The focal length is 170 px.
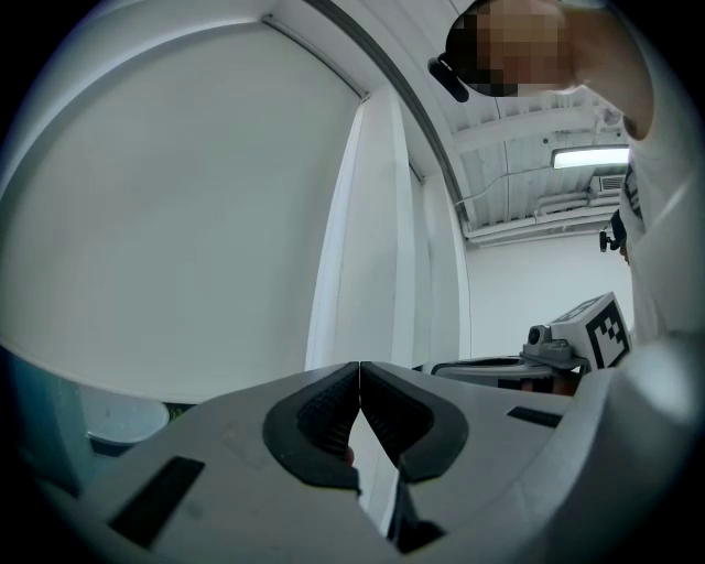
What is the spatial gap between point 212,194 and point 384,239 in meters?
0.34

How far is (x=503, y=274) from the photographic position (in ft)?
5.91

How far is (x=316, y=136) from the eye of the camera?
1.350 feet

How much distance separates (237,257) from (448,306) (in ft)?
3.36

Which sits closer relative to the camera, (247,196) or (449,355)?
(247,196)

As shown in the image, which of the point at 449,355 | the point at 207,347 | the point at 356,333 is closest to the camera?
the point at 207,347

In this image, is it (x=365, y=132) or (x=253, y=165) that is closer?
(x=253, y=165)

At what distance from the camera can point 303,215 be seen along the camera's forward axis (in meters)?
0.37

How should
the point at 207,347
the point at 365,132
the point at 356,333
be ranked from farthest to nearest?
1. the point at 365,132
2. the point at 356,333
3. the point at 207,347

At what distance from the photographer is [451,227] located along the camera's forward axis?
1.01m

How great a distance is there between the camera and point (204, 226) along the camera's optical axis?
213mm

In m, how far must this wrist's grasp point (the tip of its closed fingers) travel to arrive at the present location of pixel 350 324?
0.22

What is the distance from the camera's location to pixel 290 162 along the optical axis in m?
0.34

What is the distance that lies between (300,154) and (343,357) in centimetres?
50.6

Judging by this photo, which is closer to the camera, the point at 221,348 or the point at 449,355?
the point at 221,348

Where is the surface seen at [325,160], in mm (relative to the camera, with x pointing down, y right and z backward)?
(-369, -87, -435)

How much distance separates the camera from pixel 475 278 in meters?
2.02

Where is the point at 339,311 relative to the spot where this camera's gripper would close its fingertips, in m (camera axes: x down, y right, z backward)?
(0.010, -0.039, -0.244)

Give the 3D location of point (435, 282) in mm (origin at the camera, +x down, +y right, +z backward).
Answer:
(5, 510, -980)

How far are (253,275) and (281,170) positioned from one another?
0.836 feet

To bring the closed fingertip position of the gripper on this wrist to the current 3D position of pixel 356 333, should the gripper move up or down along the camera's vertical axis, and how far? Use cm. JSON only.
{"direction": "down", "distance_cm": 4.6}

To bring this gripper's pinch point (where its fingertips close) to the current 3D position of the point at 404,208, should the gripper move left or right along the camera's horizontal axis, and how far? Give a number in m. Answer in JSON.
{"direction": "right", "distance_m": 0.108}

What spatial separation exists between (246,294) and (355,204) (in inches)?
13.32

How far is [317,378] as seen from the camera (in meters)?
0.08

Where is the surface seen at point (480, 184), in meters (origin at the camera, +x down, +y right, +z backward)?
(-1.081, 1.403, -1.425)

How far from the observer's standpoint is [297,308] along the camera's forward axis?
33.8 centimetres

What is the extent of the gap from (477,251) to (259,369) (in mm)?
2729
